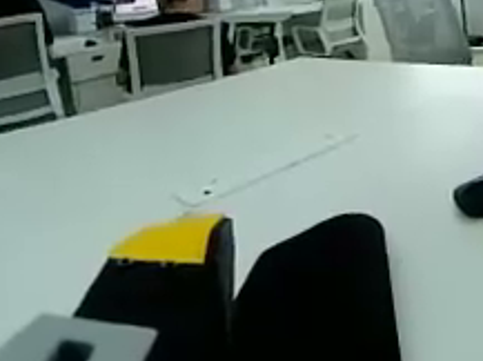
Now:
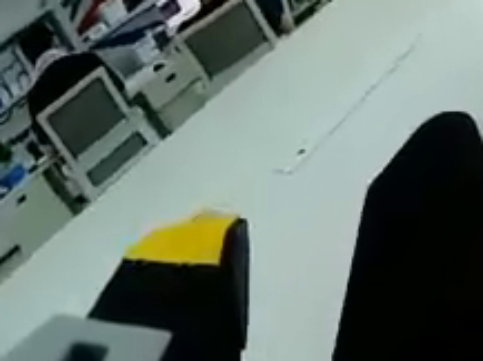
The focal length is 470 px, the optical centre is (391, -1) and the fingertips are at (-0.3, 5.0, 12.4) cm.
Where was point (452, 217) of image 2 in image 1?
[341, 311]
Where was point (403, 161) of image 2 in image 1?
[307, 242]
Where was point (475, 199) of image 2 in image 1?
[366, 307]
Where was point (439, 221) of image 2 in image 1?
[327, 310]
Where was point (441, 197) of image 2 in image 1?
[336, 291]
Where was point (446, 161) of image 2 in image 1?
[349, 261]
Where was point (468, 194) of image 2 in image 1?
[361, 300]
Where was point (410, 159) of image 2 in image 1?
[315, 243]
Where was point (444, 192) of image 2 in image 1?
[339, 288]
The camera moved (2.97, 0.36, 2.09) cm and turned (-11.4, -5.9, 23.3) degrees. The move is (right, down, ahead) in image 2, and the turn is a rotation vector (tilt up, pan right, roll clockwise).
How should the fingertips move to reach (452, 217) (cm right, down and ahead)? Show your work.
Match in image 1: (341, 311)
Lens distortion: too large to triangulate
Depth ≈ 30.2 cm
Right of the camera ≈ 4.3 cm
Down from the camera ≈ 15.2 cm
From the fingertips = (right, down, depth) - fingertips = (4.3, 15.2, 30.2) - (-0.3, 5.0, 12.4) = (4.6, 10.2, 17.8) cm
Would closing now pinch that exact spot? no
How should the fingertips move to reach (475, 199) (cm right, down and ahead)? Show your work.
Match in image 1: (366, 307)
Lens distortion: too large to triangulate
Depth ≈ 30.0 cm
Right of the camera ≈ 5.8 cm
Down from the camera ≈ 13.8 cm
From the fingertips = (right, down, depth) - fingertips = (5.8, 13.8, 30.0) - (-0.3, 5.0, 12.4) = (6.1, 8.8, 17.6) cm
Would closing now pinch that exact spot? no
